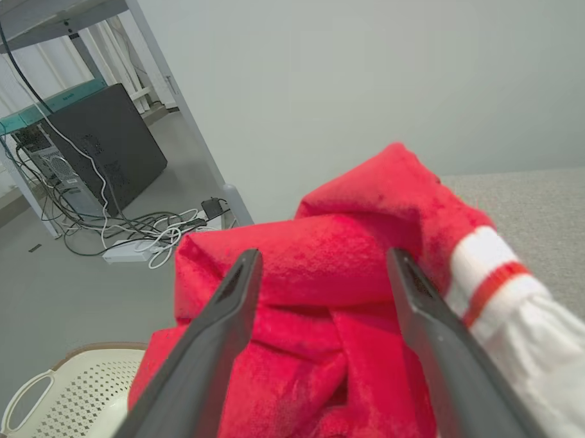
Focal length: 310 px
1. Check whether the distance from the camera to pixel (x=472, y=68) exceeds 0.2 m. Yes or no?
yes
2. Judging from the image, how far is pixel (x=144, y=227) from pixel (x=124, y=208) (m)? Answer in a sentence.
From pixel (x=144, y=227) to pixel (x=124, y=208) it is 0.208 m.
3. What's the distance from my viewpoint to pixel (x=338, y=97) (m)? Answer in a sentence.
The z-distance from the camera to pixel (x=338, y=97) is 0.589 m.
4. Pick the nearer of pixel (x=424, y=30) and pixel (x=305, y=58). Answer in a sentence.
Between pixel (x=305, y=58) and pixel (x=424, y=30), the nearer to the camera turns out to be pixel (x=424, y=30).
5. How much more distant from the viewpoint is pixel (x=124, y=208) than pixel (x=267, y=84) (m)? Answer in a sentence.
Along the optical axis, pixel (x=124, y=208) lies beyond pixel (x=267, y=84) by 0.824 m.
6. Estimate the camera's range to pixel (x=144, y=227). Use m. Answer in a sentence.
The scene depth at pixel (x=144, y=227) is 1.318 m.
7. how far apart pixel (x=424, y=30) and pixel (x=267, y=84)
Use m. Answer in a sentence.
The real-world distance between pixel (x=424, y=30) and pixel (x=267, y=84) is approximately 0.293 m.
